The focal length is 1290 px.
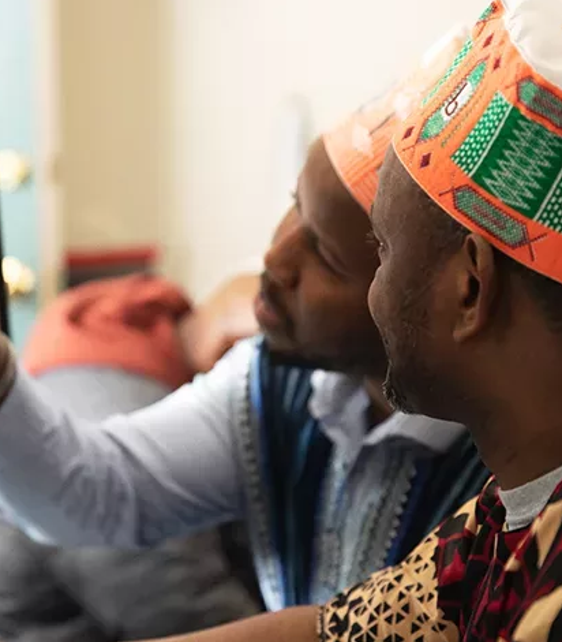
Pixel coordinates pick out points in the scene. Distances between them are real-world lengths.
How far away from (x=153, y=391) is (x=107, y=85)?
116cm

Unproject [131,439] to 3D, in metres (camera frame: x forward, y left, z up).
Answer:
(1.38, 0.16, -0.12)

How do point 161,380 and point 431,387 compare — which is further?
point 161,380

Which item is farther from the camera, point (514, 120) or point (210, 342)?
point (210, 342)

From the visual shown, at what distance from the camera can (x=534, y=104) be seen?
71 centimetres

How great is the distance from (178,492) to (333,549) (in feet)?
0.58

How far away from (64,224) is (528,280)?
2.28 metres

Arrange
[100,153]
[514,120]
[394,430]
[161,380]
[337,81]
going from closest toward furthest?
[514,120]
[394,430]
[161,380]
[337,81]
[100,153]

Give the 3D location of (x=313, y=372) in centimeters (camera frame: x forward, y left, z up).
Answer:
(136, -3, -5)

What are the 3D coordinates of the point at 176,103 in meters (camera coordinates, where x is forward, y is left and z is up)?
(2.94, 0.24, 0.50)

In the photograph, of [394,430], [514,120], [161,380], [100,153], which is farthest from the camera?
[100,153]

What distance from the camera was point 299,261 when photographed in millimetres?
1216

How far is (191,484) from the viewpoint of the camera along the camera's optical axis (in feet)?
4.51

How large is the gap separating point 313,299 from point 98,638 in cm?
71

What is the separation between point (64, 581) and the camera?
1.63 metres

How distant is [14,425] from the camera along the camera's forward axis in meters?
1.23

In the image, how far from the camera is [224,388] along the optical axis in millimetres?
1410

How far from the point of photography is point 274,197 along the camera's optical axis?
2625mm

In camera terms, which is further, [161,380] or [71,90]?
[71,90]

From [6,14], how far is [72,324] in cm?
71

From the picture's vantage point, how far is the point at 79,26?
2.85 meters

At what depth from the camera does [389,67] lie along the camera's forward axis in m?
2.34

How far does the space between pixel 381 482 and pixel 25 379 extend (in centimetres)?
36
